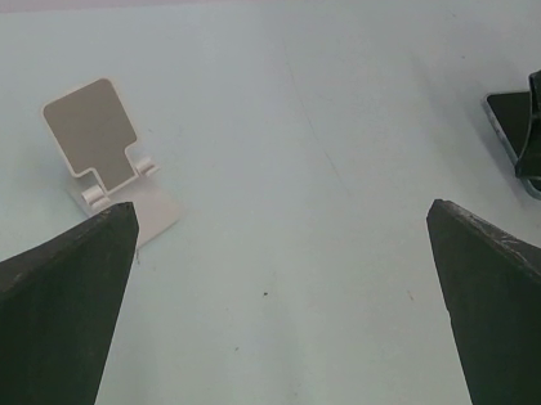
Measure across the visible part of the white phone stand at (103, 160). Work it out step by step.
Actual span ≈ 14.5 cm
Edge pixels: (67, 94), (147, 239)
Span in the image = √((147 - 67)² + (239 - 94)²) = 166 px
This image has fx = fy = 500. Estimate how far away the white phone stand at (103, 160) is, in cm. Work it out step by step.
Depth = focal length × actual span / span in the image = 500 × 14.5 / 166 = 43.7 cm
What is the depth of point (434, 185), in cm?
51.1
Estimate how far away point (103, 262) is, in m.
0.12
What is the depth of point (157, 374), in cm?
37.6
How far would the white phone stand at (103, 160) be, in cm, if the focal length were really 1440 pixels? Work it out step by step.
Depth = focal length × actual span / span in the image = 1440 × 14.5 / 166 = 125.8 cm
